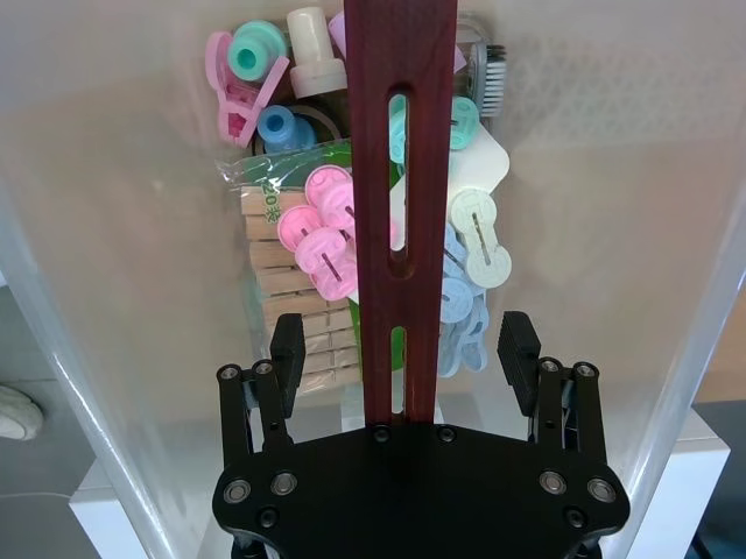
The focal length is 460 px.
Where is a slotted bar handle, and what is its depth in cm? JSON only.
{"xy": [400, 40], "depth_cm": 8.7}
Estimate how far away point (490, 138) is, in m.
0.240
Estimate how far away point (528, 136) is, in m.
0.257
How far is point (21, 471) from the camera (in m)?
1.106
